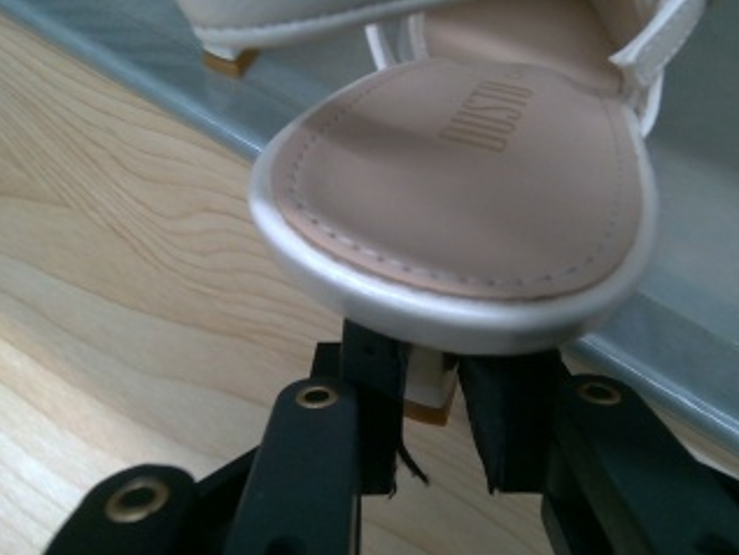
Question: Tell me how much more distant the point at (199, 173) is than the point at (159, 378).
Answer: 2.8 cm

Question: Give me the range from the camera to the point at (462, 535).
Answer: 12.7 cm

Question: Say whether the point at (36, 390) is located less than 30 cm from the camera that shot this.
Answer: Yes

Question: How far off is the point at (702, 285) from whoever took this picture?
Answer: 15.1 cm

